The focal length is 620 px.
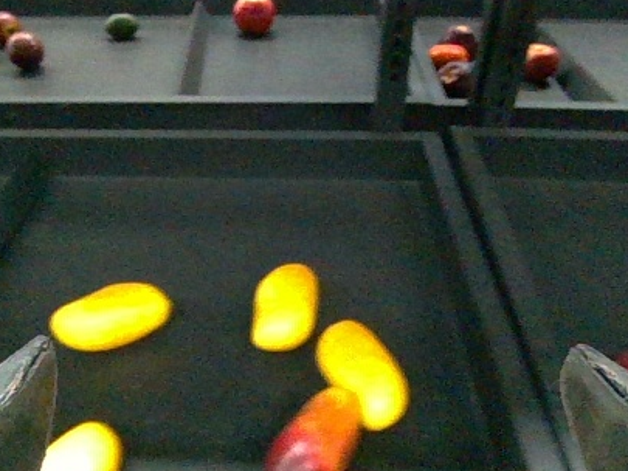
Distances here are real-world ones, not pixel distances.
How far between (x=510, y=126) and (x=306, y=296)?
1.558 ft

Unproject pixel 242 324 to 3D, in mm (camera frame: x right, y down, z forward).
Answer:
(-80, 100, 689)

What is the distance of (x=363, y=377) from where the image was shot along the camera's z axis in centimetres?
58.7

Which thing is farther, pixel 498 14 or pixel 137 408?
pixel 498 14

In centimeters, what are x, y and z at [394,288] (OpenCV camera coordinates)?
(9.5, 6.4, 75.2)

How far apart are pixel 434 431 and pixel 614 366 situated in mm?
515

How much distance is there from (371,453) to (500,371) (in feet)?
0.44

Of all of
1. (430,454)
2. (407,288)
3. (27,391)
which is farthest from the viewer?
(407,288)

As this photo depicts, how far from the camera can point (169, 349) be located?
25.59 inches

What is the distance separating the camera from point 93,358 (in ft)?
2.07

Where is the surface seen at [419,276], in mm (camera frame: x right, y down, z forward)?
(128, 50, 777)

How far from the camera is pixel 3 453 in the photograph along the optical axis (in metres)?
0.08

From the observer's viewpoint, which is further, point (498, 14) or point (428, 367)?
point (498, 14)

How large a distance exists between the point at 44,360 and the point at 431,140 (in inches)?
34.51

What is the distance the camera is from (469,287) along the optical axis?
66.0 centimetres

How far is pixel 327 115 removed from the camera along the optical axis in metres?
0.94

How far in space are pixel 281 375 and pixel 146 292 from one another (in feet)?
0.58

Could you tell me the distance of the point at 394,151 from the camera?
3.039ft

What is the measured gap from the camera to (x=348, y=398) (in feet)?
1.83

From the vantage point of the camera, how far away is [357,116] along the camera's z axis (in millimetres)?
940

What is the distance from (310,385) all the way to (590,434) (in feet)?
1.75

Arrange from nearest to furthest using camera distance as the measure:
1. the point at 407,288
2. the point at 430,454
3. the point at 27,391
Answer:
1. the point at 27,391
2. the point at 430,454
3. the point at 407,288
